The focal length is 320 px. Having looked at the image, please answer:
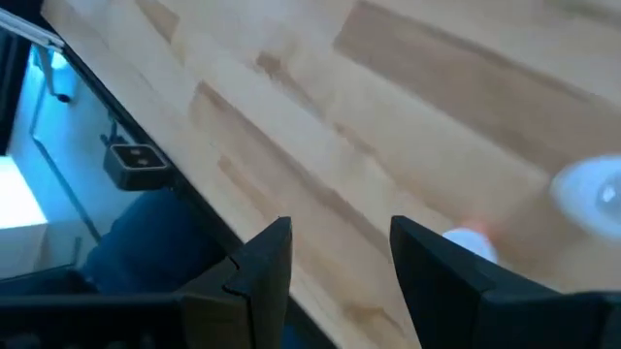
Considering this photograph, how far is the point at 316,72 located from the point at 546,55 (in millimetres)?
149

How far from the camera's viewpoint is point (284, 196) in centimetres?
26.6

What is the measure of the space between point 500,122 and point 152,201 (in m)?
0.659

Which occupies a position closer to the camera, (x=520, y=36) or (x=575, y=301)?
(x=575, y=301)

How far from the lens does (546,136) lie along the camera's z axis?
0.174m

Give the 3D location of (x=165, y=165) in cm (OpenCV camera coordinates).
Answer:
(-15.8, -0.9, 32.8)

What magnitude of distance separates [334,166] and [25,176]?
3.383m

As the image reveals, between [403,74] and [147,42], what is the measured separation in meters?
0.308

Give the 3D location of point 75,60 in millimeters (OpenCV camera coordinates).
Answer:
(-354, -167, 455)

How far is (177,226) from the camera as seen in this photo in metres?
0.620

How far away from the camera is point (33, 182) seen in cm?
250.5

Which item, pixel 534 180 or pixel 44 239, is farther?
pixel 44 239

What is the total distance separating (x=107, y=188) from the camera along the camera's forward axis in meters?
1.908

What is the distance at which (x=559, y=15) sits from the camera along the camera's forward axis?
17.1cm

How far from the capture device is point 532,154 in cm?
17.8

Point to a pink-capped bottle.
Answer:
[471, 243]

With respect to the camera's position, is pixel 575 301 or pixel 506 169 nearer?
pixel 575 301

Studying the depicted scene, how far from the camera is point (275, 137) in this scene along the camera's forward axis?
270 mm

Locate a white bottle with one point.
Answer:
(589,195)
